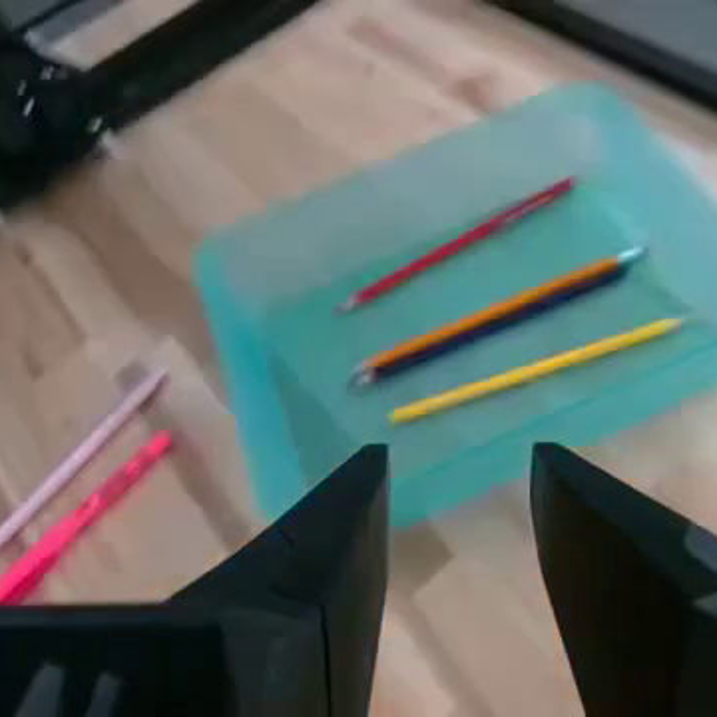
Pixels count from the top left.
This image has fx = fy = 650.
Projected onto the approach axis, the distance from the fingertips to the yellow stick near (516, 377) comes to 9 in.
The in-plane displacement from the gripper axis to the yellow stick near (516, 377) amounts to 2 in right and 3 in down.
